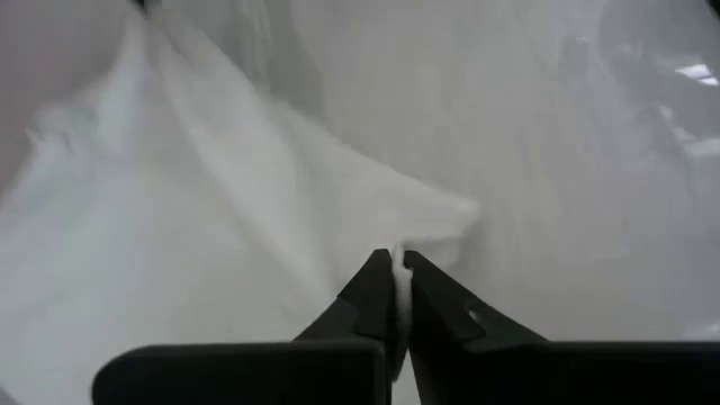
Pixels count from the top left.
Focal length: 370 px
- Depth reading at the cloth seen at column 399, row 268? (Unit: m) Answer in a sentence.
- The picture puts the cloth seen at column 399, row 268 at a depth of 0.093 m.
- How far is the spot at pixel column 536, row 212 located from the cloth seen at column 399, row 268? (Unit: m) Reply in plain English.
- Straight-line distance, the spot at pixel column 536, row 212 to the cloth seen at column 399, row 268: 0.161 m.
- How far do you reckon the spot at pixel column 269, row 64 is from the spot at pixel column 456, row 322? (Unit: m) Answer in a sentence.
- A string stretched from the spot at pixel column 269, row 64 to the spot at pixel column 456, row 322 would measure 0.259 m.
- In this picture, how far from the camera is the spot at pixel column 536, row 212? (Unit: m) Answer in a sentence.
- The z-distance from the camera to the spot at pixel column 536, row 212 is 0.222 m.
